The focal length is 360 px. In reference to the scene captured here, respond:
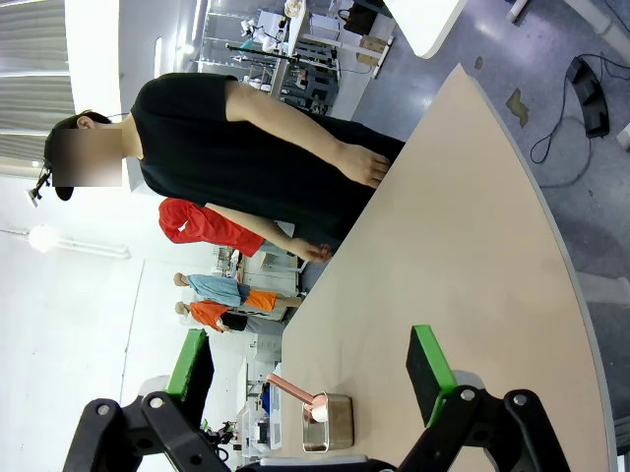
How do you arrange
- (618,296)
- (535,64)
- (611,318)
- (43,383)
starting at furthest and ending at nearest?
(43,383) → (535,64) → (611,318) → (618,296)

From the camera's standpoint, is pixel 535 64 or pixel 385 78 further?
pixel 385 78

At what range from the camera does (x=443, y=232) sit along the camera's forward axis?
1.543 feet

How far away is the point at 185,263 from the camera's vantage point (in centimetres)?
559.0

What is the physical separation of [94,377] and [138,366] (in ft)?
2.305

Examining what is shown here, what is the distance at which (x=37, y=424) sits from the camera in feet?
11.106

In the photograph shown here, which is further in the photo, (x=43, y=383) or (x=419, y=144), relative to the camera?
(x=43, y=383)

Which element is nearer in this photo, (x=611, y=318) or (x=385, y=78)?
(x=611, y=318)

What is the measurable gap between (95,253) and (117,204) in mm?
1076

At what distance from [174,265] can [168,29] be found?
3634 millimetres

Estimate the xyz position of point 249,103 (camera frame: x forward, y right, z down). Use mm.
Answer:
(707, -141, -293)

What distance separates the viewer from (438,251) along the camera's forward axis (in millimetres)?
474

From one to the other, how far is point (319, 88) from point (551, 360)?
4.884m

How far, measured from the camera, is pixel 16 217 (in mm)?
4440

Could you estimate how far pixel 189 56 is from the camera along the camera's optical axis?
439.0cm

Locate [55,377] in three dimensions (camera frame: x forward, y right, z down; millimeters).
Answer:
(3874, -3740, 1942)

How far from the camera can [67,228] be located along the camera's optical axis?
15.692ft

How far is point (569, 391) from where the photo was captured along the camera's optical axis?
23.3 cm

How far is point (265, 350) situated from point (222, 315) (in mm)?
1104

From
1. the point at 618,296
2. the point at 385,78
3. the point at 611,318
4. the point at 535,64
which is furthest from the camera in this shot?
the point at 385,78

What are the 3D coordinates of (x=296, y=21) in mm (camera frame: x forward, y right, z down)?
(2694, -168, -1928)

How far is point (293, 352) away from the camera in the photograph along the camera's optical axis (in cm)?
116.7

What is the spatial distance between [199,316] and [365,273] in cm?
416.3
